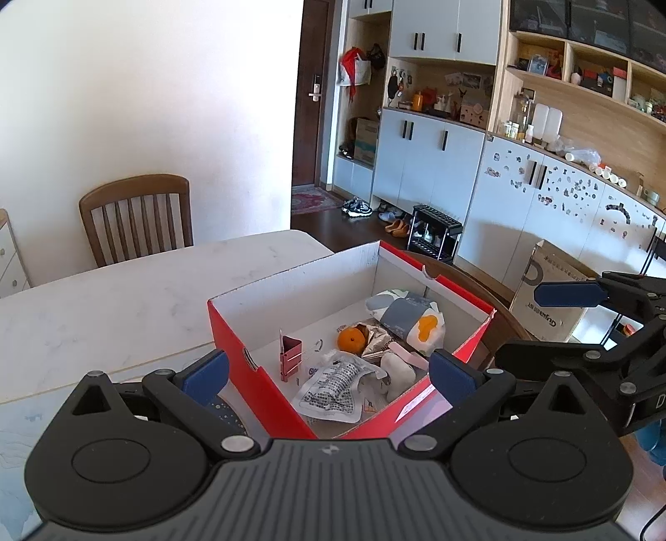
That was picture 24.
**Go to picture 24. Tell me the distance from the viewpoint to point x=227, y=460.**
Roughly 54 millimetres

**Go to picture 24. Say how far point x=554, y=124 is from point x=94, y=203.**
Roughly 2407 millimetres

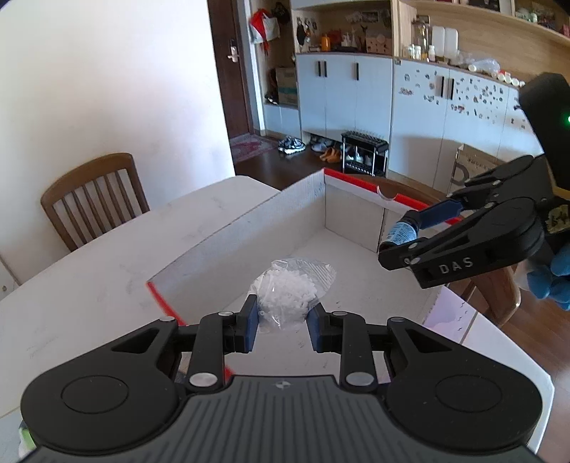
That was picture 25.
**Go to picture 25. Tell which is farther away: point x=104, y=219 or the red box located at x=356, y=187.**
Point x=104, y=219

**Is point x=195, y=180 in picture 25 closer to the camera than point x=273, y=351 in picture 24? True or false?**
False

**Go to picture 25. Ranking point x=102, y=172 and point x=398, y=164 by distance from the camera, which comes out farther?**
Point x=398, y=164

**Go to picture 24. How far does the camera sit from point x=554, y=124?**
Roughly 1391 millimetres

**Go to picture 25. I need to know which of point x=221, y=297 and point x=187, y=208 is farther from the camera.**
Point x=187, y=208

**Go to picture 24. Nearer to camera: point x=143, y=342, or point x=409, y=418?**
Point x=409, y=418

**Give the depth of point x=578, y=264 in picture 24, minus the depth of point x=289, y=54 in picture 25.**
-796 millimetres

